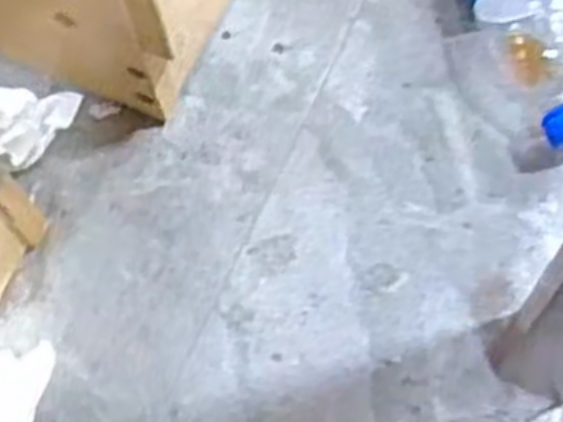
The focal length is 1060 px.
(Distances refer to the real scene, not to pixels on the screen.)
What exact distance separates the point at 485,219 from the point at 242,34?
0.607ft

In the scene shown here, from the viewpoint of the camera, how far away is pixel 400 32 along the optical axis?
0.637 meters

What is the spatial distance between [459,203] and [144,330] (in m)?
0.190

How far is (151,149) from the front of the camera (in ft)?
2.036

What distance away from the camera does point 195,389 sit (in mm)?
571

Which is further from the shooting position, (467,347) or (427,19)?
(427,19)

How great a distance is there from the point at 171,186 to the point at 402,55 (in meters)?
0.159

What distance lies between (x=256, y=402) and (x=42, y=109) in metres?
0.208

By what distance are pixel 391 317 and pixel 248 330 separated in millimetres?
78

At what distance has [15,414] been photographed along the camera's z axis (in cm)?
56.5

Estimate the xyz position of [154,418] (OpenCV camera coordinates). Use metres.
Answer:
(-0.068, 0.111, 0.567)

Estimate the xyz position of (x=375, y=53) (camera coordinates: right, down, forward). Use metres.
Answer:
(0.056, -0.095, 0.635)

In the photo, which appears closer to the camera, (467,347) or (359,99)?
(467,347)

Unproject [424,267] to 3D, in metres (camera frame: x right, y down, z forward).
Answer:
(0.079, 0.031, 0.586)

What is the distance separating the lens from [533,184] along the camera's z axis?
23.40 inches

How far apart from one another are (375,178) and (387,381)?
117 mm

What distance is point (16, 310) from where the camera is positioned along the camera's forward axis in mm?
589

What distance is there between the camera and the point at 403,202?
60.1cm

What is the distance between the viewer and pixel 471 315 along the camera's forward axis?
57.2cm

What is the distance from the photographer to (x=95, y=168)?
0.618 meters
